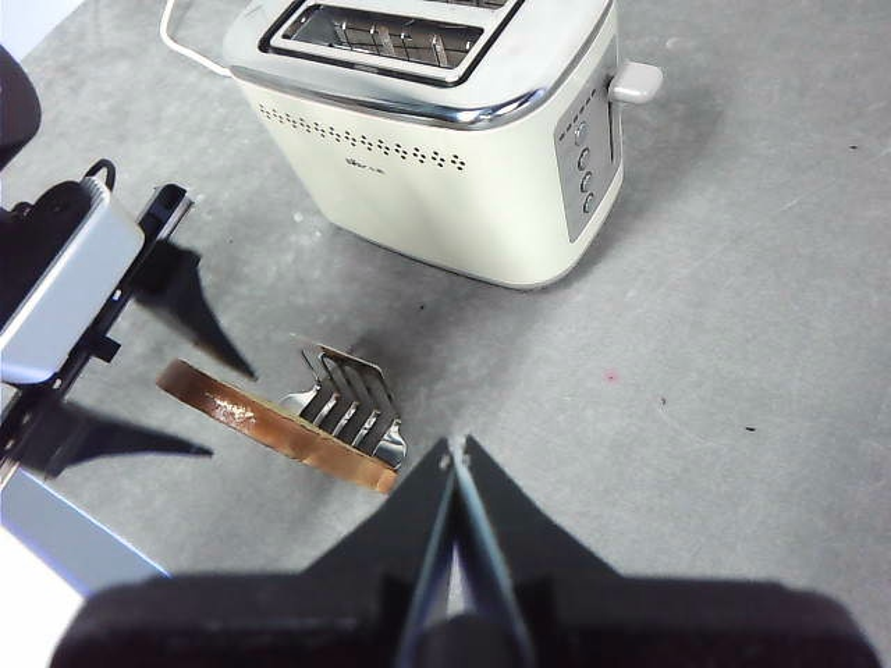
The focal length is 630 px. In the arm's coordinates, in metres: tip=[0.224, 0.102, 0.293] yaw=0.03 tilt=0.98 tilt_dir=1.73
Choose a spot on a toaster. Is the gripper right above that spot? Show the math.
Toaster: at (450, 131)
Spot straight below the gripper: (552, 664)
Offset right in the picture ≈ -0.024 m
Offset up in the picture ≈ 0.235 m
Picture right, in the arm's axes = (cos(yaw), sin(yaw)) = (cos(0.03), sin(0.03)) = (1.000, 0.030)
Picture up, in the arm's axes = (-sin(yaw), cos(yaw)) = (-0.030, 1.000)
Move = offset right × picture right + offset up × picture up = -0.024 × (1.000, 0.030) + 0.235 × (-0.030, 1.000) = (-0.031, 0.234) m
New position = tip + move = (0.224, 0.102) + (-0.031, 0.234) = (0.193, 0.336) m
Length of the move = √((-0.031)² + 0.234²) = 0.236 m
Lined up (within 0.02 m)? 0.236 ≥ 0.02, so no
